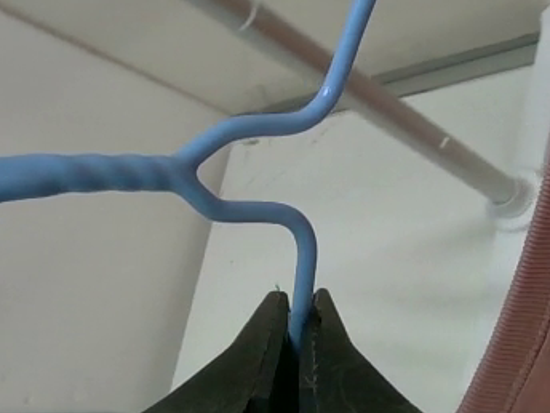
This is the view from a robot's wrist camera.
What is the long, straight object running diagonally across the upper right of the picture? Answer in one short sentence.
It is a hanging rail.
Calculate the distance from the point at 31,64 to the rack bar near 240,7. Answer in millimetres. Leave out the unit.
588
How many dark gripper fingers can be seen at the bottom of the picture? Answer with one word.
Two
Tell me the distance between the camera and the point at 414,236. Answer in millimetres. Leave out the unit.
621
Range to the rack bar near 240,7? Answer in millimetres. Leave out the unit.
329
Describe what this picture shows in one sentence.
A dark gripper holds a blue coated-wire hanger with a twisted neck, in front of pale walls and a hanging rail, with pinkish fabric at the right edge.
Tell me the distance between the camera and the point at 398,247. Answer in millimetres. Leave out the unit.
634
